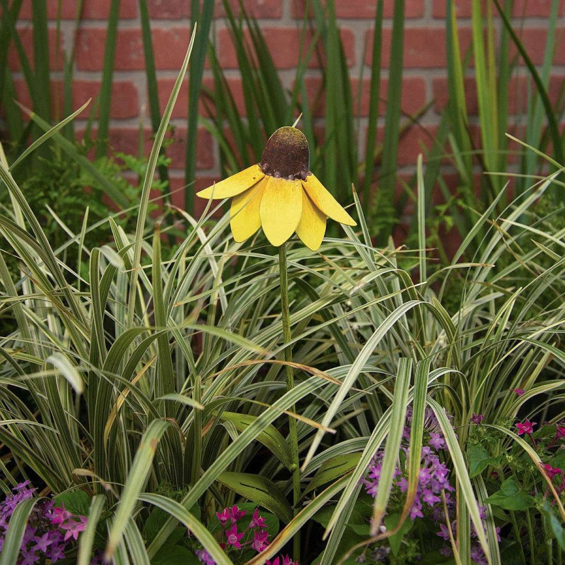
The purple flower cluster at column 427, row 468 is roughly 3 in across.
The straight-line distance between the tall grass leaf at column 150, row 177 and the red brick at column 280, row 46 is 29 in.
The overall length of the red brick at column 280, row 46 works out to 9 in.
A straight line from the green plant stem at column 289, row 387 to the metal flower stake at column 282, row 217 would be 7 in long.
